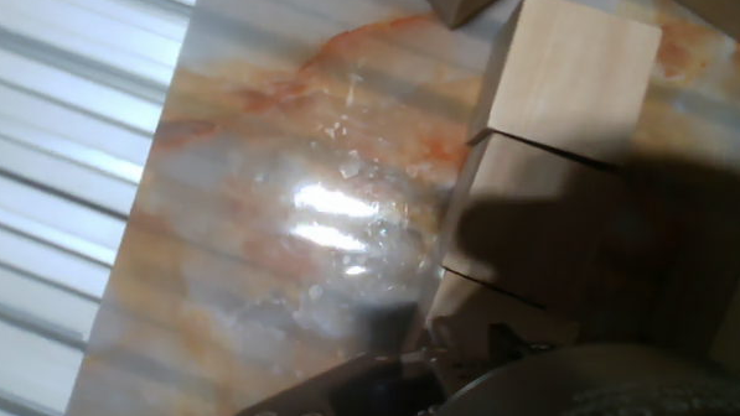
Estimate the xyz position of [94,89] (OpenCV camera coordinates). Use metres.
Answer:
(-0.145, -0.062, 0.298)

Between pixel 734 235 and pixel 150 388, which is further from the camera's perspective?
pixel 150 388

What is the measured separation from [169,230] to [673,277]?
10.18 inches

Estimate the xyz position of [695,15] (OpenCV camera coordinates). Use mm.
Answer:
(170, -101, 292)

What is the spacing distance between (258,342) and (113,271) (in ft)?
0.277

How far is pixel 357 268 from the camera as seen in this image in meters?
0.292

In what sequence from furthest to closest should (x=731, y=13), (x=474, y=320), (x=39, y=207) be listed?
1. (x=39, y=207)
2. (x=731, y=13)
3. (x=474, y=320)

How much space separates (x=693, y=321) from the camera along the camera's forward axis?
0.248 meters

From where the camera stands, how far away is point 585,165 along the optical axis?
9.52 inches

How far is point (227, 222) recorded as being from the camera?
0.965ft

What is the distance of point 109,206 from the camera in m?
0.297

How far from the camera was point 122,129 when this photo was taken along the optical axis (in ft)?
0.975

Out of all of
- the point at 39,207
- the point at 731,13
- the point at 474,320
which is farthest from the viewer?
the point at 39,207

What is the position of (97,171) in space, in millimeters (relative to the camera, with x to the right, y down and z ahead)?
(-143, -19, 297)

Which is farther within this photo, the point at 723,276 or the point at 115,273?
the point at 115,273

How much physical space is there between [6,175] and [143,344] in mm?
115

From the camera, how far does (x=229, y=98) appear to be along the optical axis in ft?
0.968

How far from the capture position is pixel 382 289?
29.2 cm

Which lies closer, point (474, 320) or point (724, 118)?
point (474, 320)

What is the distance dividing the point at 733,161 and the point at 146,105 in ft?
1.006

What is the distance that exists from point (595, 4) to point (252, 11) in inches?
7.07

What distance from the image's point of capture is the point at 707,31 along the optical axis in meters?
0.292

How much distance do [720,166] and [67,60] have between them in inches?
13.60
